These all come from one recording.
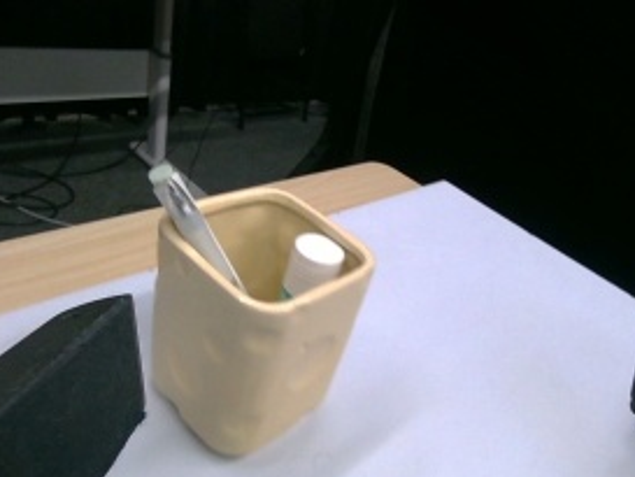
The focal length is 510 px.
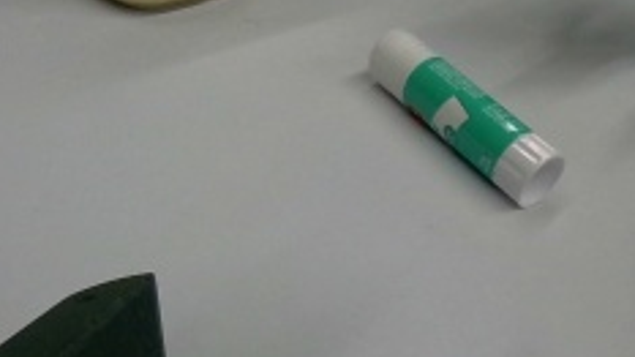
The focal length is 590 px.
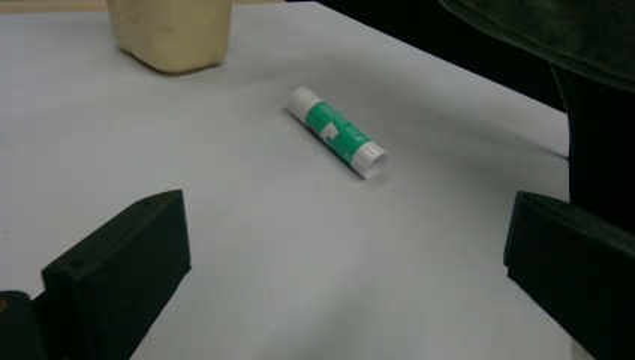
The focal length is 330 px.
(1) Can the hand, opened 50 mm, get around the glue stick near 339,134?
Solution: yes
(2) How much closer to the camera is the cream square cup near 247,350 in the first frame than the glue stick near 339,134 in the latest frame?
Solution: 38 mm
